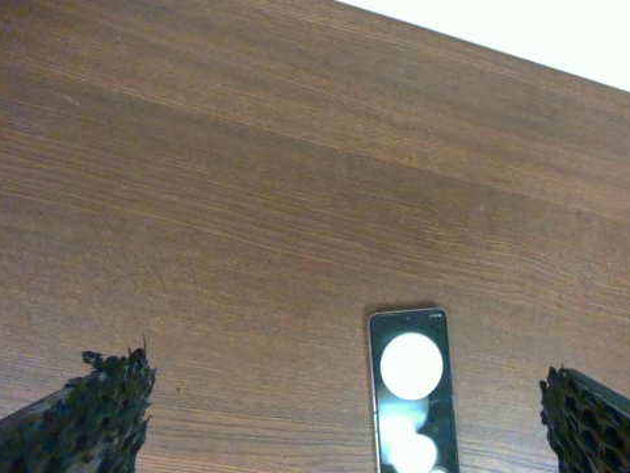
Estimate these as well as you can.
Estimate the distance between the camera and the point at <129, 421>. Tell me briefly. Depth: 9.2 centimeters.
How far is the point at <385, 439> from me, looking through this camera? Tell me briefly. Looks like 35.4 centimeters.
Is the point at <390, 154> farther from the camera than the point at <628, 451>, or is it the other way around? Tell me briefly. The point at <390, 154>.
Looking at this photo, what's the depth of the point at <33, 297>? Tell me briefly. Depth: 35.2 centimeters.
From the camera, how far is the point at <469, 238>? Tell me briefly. 39.3 centimeters.
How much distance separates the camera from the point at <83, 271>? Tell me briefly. 35.8 centimeters.
